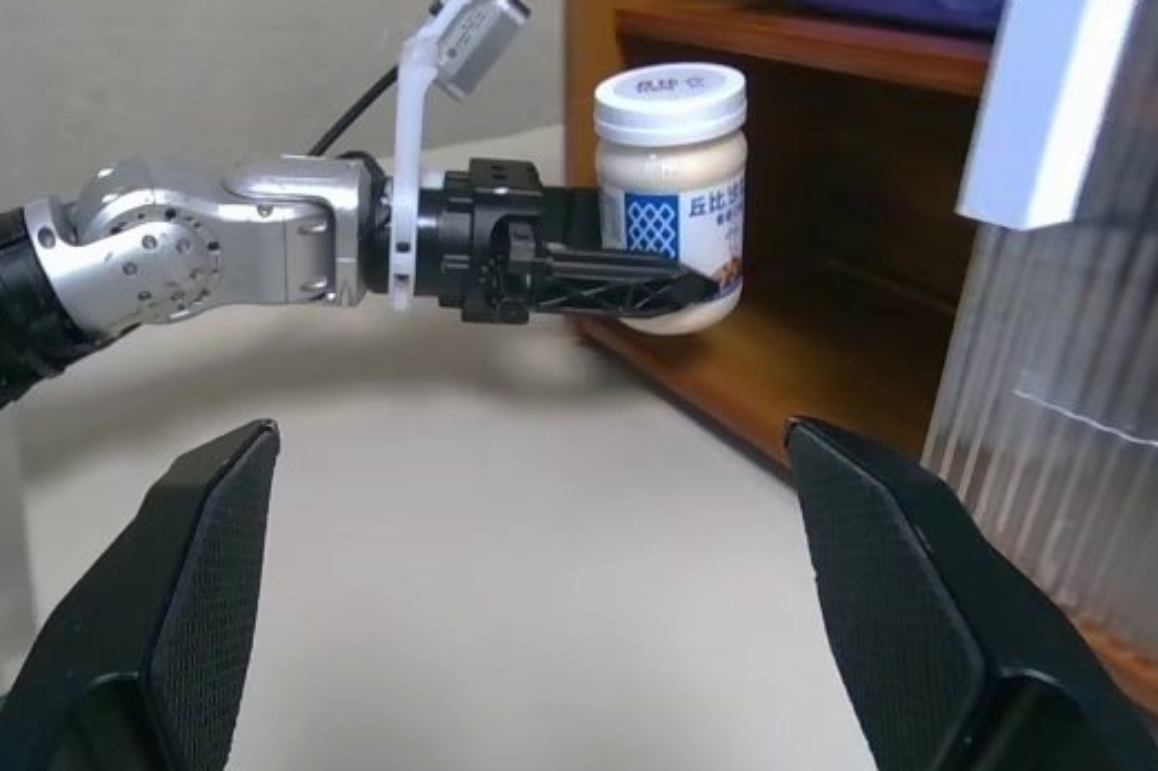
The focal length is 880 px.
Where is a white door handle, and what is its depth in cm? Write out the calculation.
Pixel: (1047, 101)
Edge pixels: (985, 82), (1103, 114)
Span in pixels = sqrt((1103 - 985)^2 + (114 - 82)^2) = 122 px
Physical span ≈ 2.8 cm
Distance = focal length * physical span / span in pixels = 880 * 2.8 / 122 = 20.2 cm
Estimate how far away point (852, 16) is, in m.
0.318
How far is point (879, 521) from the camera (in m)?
0.084
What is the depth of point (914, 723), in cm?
7.6
